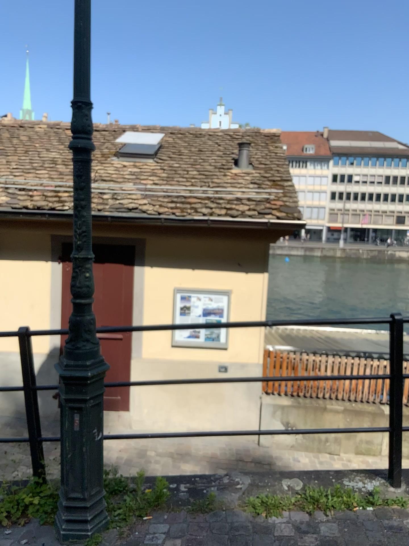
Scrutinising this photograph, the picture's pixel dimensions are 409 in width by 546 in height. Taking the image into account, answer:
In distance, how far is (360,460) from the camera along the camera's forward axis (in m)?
2.76

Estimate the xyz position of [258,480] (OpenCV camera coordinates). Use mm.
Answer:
(300, 1194, 2641)

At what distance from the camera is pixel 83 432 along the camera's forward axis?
2.20m

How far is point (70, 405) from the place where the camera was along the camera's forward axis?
2.16 m

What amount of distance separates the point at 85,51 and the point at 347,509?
2505 mm

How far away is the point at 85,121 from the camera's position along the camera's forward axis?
6.46 feet

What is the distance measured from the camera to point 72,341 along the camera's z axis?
215cm

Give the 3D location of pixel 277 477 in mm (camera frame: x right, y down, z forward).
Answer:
(411, 1185, 2648)

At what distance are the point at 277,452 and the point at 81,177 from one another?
6.68 ft

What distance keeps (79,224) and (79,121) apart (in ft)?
1.47

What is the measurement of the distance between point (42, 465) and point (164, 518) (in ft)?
2.58

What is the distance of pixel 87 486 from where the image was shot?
224cm

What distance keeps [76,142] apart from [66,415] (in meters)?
1.25

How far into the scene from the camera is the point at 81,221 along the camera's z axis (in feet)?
6.86

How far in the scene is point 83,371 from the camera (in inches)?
84.9

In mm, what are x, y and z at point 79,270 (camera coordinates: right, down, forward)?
(-579, -2, 2109)

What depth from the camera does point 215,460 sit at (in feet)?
9.33
